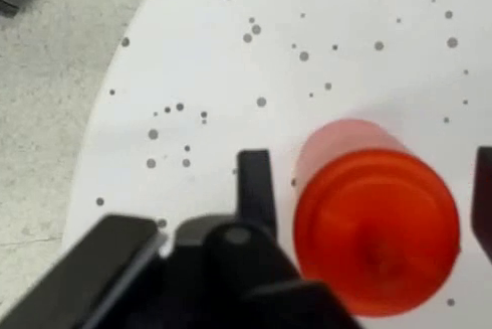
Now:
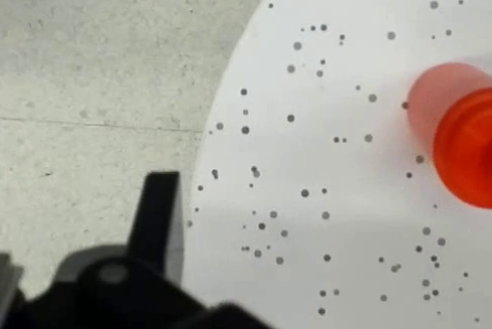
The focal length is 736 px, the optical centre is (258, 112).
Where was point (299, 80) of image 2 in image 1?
[163, 176]
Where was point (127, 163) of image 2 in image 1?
hidden
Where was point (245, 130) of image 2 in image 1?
hidden
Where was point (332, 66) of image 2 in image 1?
[199, 152]
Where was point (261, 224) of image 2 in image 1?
out of view
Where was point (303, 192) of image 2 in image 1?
hidden
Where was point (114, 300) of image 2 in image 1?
on the gripper
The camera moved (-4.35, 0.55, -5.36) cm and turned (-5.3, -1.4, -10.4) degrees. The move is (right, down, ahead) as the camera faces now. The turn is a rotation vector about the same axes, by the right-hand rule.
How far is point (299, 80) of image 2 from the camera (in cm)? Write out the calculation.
In image 1: (163, 176)
Lens distortion: small
Without the rotation = (163, 176) rotated by (5.3, 1.4, 10.4) degrees = (178, 92)
Parallax in x = 178 − 299 = -121 px
Pixels from centre = 178 − 258 = -80 px
Depth = (focal length × move right − pixels from centre × move ahead) / parallax = (736 × (-4.35) − (-80) × (-5.36)) / (-121) = (-3201.6 − 428.8) / (-121) = -3630.4 / (-121) = 30.0 cm
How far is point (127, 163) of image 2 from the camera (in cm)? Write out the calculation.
In image 1: hidden, so can't triangulate
Estimated depth ≈ 90.2 cm
